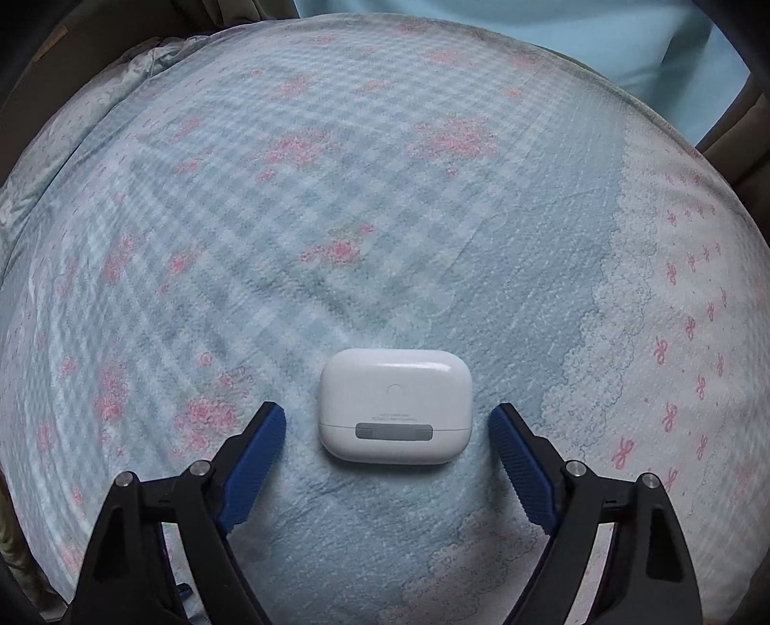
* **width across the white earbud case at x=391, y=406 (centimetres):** 5.5
